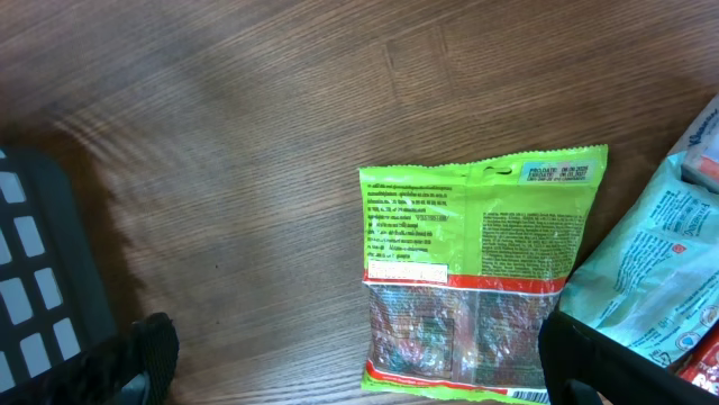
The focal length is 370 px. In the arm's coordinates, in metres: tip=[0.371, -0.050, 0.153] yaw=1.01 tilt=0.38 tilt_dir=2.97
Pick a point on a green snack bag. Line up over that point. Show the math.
Green snack bag: pixel (475, 224)
Going straight down, the gripper lands at: (392, 236)
Gap right in the image ≈ 0.050 m
Gap up in the image ≈ 0.009 m
Image right, in the arm's axes = (cos(yaw), sin(yaw)) = (cos(1.01), sin(1.01)) = (0.532, 0.847)
Image up, in the arm's axes = (-sin(yaw), cos(yaw)) = (-0.847, 0.532)
Move = gap right · image right + gap up · image up = 0.050 · (0.532, 0.847) + 0.009 · (-0.847, 0.532) = (0.019, 0.047) m
New position = tip + move = (0.371, -0.050) + (0.019, 0.047) = (0.390, -0.003) m
Length of the move = √(0.019² + 0.047²) = 0.051 m
Lined up already (within 0.02 m)? 0.051 ≥ 0.02, so no
